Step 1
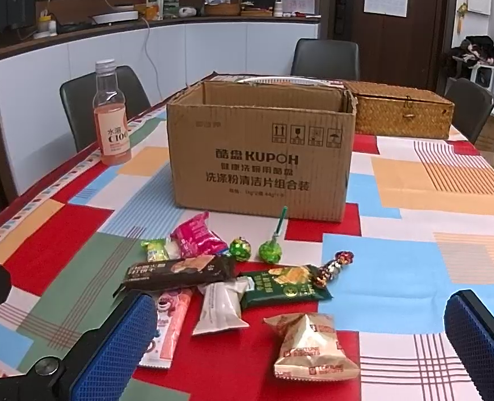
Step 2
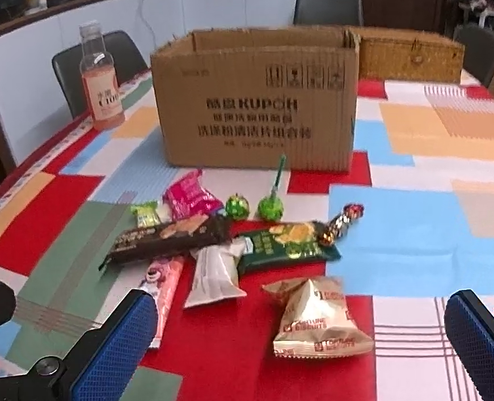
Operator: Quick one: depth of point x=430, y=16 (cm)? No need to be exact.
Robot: 209
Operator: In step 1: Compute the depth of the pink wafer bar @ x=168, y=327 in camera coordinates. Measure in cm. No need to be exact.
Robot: 29
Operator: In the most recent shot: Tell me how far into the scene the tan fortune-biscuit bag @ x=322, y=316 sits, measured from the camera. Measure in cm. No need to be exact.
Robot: 21
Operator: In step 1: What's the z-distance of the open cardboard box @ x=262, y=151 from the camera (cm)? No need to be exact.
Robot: 42
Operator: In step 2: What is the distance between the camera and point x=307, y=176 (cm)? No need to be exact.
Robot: 41
